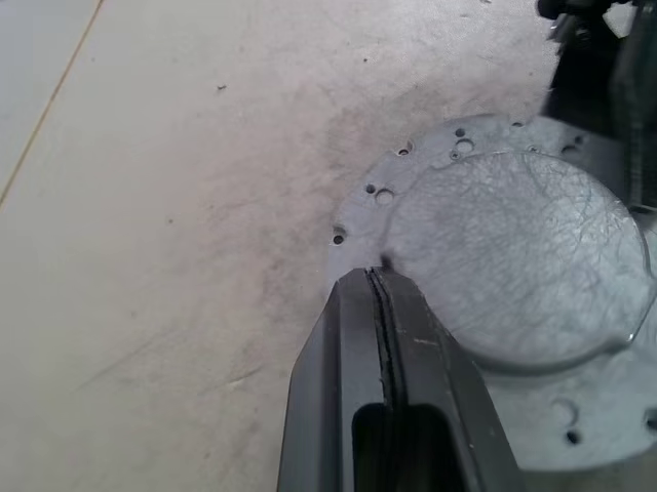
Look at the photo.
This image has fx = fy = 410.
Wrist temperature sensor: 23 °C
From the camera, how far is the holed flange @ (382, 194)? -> 12cm
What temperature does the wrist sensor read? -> 23 °C
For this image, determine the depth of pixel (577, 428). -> 8cm
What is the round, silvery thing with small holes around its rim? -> A round metal plate or flange
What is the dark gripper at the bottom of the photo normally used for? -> It is used for grasping and holding objects.
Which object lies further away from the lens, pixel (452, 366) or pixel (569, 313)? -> pixel (569, 313)
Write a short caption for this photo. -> Robot gripper over a round metal part
